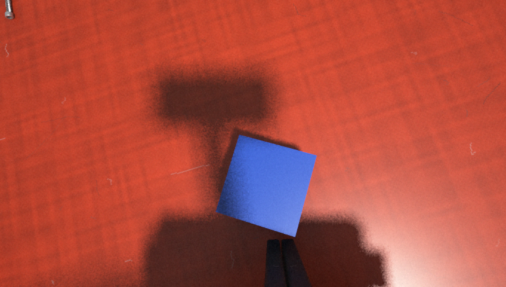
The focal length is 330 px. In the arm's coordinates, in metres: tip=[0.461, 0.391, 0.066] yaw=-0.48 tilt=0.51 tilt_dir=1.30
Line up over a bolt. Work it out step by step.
Bolt: at (8, 10)
Where the gripper would land: (281, 242)
Offset right in the image: about -0.171 m
Offset up in the image: about 0.146 m
Image right, in the arm's axes = (cos(yaw), sin(yaw)) = (cos(-0.48), sin(-0.48)) = (0.887, -0.462)
Image up, in the arm's axes = (-sin(yaw), cos(yaw)) = (0.462, 0.887)
Move = offset right * image right + offset up * image up = -0.171 * (0.887, -0.462) + 0.146 * (0.462, 0.887) = (-0.084, 0.209) m
Target = tip + move = (0.461, 0.391) + (-0.084, 0.209) = (0.377, 0.600) m
Length of the move = sqrt((-0.084)^2 + 0.209^2) = 0.225 m
Already lined up (within 0.02 m)? 0.225 >= 0.02, so no
